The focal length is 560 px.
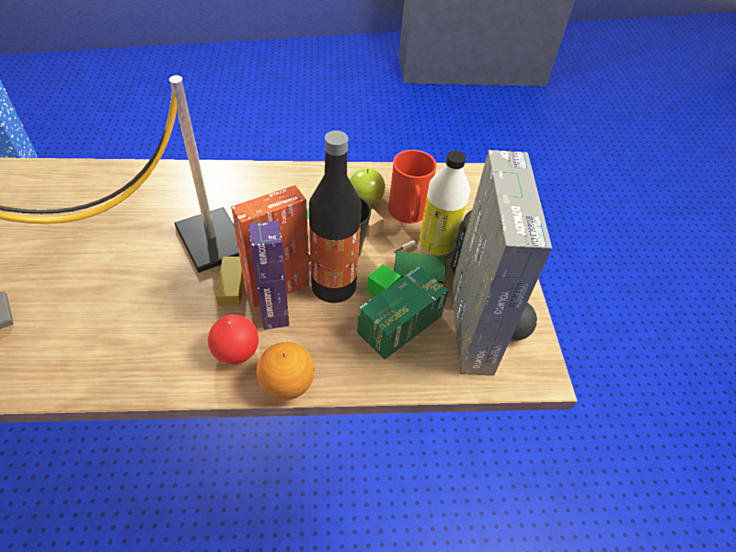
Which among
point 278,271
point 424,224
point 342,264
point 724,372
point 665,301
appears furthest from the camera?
point 665,301

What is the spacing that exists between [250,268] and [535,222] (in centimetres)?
41.6

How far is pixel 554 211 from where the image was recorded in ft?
8.14

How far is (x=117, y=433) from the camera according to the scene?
1722 mm

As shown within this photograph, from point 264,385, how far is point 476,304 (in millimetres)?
310

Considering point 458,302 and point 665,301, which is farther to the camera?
point 665,301

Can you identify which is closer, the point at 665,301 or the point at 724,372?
the point at 724,372

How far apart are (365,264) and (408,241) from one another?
0.10 m

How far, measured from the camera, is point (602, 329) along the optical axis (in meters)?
2.08

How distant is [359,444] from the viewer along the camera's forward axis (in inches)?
68.66

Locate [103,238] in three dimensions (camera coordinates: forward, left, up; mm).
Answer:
(991, 464, 65)

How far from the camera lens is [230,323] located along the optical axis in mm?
801

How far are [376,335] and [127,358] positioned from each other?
37.3cm

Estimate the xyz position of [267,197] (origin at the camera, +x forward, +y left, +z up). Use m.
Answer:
(0.800, 0.143, 0.112)

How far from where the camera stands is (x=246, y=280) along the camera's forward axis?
0.89m

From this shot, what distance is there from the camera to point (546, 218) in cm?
244.8

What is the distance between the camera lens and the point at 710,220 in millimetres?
2501

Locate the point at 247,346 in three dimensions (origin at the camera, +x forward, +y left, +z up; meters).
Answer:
(0.809, 0.172, -0.101)

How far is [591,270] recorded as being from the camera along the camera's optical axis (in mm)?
2269

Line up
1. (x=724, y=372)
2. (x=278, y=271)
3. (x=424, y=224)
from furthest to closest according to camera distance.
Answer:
(x=724, y=372), (x=424, y=224), (x=278, y=271)

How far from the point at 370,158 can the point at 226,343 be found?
6.443 ft

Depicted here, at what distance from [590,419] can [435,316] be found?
1197mm
